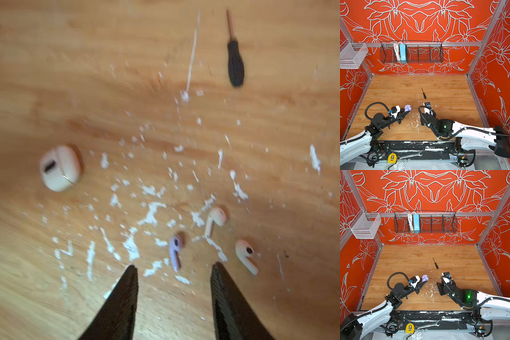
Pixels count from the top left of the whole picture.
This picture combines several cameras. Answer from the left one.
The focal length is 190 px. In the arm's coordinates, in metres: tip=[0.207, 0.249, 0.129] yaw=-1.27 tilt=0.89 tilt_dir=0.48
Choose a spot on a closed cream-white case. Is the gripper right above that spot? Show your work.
Closed cream-white case: pixel (60, 167)
Spot straight below the gripper: (197, 261)
Error right in the picture ≈ -0.161 m
Error up in the picture ≈ 0.100 m
Picture right, in the arm's axes = (cos(yaw), sin(yaw)) = (cos(-1.27), sin(-1.27)) = (0.296, -0.955)
Picture up, in the arm's axes = (-sin(yaw), cos(yaw)) = (0.955, 0.296)
Move = error right · picture right + error up · picture up = -0.161 · (0.296, -0.955) + 0.100 · (0.955, 0.296) = (0.048, 0.183) m
Target = tip + move = (0.207, 0.249) + (0.048, 0.183) = (0.255, 0.432) m
Distance to move = √(0.048² + 0.183²) = 0.189 m
Lined up (within 0.02 m)? 0.189 ≥ 0.02, so no
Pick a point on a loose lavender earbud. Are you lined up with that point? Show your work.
Loose lavender earbud: pixel (175, 251)
Spot straight below the gripper: (197, 261)
Error right in the picture ≈ -0.022 m
Error up in the picture ≈ 0.009 m
Picture right, in the arm's axes = (cos(yaw), sin(yaw)) = (cos(-1.27), sin(-1.27)) = (0.296, -0.955)
Picture up, in the arm's axes = (-sin(yaw), cos(yaw)) = (0.955, 0.296)
Move = error right · picture right + error up · picture up = -0.022 · (0.296, -0.955) + 0.009 · (0.955, 0.296) = (0.002, 0.024) m
Target = tip + move = (0.207, 0.249) + (0.002, 0.024) = (0.209, 0.273) m
Distance to move = √(0.002² + 0.024²) = 0.024 m
Lined up (within 0.02 m)? 0.024 ≥ 0.02, so no
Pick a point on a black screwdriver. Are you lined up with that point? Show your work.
Black screwdriver: pixel (235, 62)
Spot straight below the gripper: (197, 261)
Error right in the picture ≈ 0.066 m
Error up in the picture ≈ 0.231 m
Picture right, in the arm's axes = (cos(yaw), sin(yaw)) = (cos(-1.27), sin(-1.27)) = (0.296, -0.955)
Picture up, in the arm's axes = (-sin(yaw), cos(yaw)) = (0.955, 0.296)
Move = error right · picture right + error up · picture up = 0.066 · (0.296, -0.955) + 0.231 · (0.955, 0.296) = (0.240, 0.005) m
Target = tip + move = (0.207, 0.249) + (0.240, 0.005) = (0.447, 0.254) m
Distance to move = √(0.240² + 0.005²) = 0.240 m
Lined up (within 0.02 m)? 0.240 ≥ 0.02, so no
